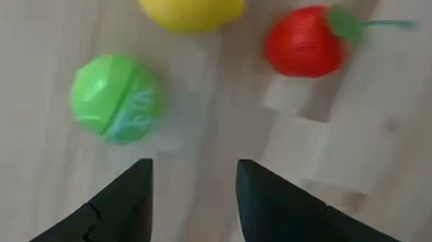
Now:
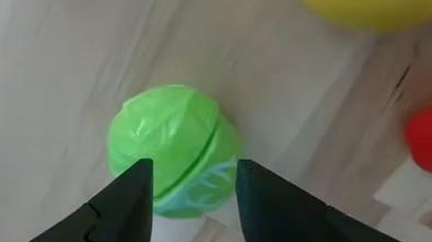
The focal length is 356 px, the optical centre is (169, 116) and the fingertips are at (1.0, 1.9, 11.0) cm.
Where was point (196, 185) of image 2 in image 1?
[129, 109]
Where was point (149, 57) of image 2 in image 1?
[89, 43]
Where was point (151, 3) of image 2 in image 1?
[82, 9]
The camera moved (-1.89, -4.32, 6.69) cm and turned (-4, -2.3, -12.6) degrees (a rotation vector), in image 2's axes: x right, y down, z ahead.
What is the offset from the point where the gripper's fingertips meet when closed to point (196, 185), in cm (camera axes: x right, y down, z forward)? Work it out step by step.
In image 1: (129, 109)
Lens distortion: small
Corrected for the turn = (129, 109) rotated by (4, 2.3, 12.6) degrees = (148, 77)
Parallax in y = 77 - 185 = -108 px
Pixels from centre = 77 - 116 = -39 px
Depth = (focal length * move down - pixels from centre * move ahead) / parallax = (356 * (-4.32) - (-39) * 6.69) / (-108) = (-1537.92 - (-260.91)) / (-108) = -1277.01 / (-108) = 11.8 cm
Right of the camera = (x - centre x) * depth / focal length = (196 - 169) * 11.8 / 356 = 0.9 cm
Down from the camera = (y - centre y) * depth / focal length = (185 - 116) * 11.8 / 356 = 2.3 cm
From the fingertips = (right, down, depth) - fingertips = (0.9, 2.3, 11.8) - (1.0, 1.9, 11.0) = (-0.1, 0.4, 0.8) cm
Is that point where the fingertips would close? maybe
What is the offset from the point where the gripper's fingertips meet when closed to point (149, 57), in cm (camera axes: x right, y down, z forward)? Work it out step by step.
In image 1: (89, 43)
Lens distortion: small
Corrected for the turn = (89, 43) rotated by (4, 2.3, 12.6) degrees = (123, 3)
Parallax in y = 3 - 57 = -54 px
Pixels from centre = 3 - 116 = -113 px
Depth = (focal length * move down - pixels from centre * move ahead) / parallax = (356 * (-4.32) - (-113) * 6.69) / (-54) = (-1537.92 - (-755.97)) / (-54) = -781.95 / (-54) = 14.5 cm
Right of the camera = (x - centre x) * depth / focal length = (149 - 169) * 14.5 / 356 = -0.8 cm
Down from the camera = (y - centre y) * depth / focal length = (57 - 116) * 14.5 / 356 = -2.4 cm
From the fingertips = (right, down, depth) - fingertips = (-0.8, -2.4, 14.5) - (1.0, 1.9, 11.0) = (-1.8, -4.3, 3.5) cm
Is that point where the fingertips would close? no
